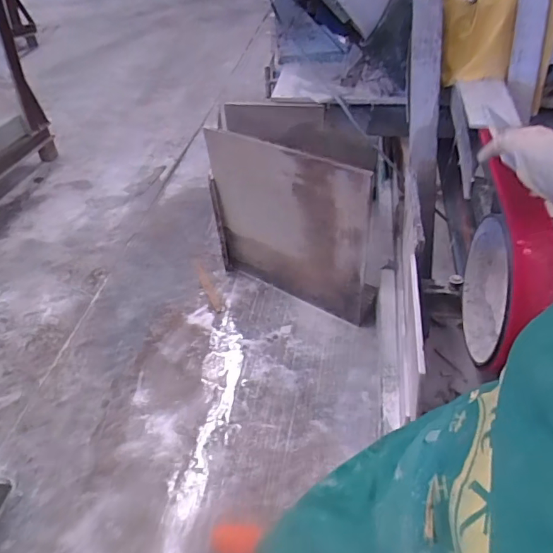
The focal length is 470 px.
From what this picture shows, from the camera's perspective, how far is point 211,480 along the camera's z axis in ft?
3.875

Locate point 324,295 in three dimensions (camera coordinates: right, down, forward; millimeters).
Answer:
(156, 61, 1535)

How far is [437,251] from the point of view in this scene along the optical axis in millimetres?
1751

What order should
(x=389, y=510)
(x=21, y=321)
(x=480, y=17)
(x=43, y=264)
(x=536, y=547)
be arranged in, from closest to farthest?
(x=536, y=547), (x=389, y=510), (x=480, y=17), (x=21, y=321), (x=43, y=264)

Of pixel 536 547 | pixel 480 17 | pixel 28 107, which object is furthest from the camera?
pixel 28 107

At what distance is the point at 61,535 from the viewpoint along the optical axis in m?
1.107

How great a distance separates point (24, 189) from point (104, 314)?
3.146 ft

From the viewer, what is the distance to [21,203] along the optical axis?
6.873 ft

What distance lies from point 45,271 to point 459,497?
172.9 cm

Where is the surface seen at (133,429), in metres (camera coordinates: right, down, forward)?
(-0.403, 0.431, 1.320)

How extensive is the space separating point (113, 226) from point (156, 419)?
92.5 cm

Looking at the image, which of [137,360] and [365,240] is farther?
[137,360]

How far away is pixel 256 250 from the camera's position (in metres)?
1.609

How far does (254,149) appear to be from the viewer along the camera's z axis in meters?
1.255

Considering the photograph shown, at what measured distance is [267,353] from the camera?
148.5 cm

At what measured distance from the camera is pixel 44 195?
2.155m

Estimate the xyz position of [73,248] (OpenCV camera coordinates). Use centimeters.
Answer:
(-80.6, -11.2, 184.8)

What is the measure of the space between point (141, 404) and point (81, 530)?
0.352 meters

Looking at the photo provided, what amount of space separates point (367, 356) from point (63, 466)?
909 mm

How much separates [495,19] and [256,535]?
1.281 metres

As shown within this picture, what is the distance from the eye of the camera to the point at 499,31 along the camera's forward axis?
1060 millimetres

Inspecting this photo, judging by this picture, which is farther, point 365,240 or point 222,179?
point 222,179

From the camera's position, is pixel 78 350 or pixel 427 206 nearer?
pixel 427 206
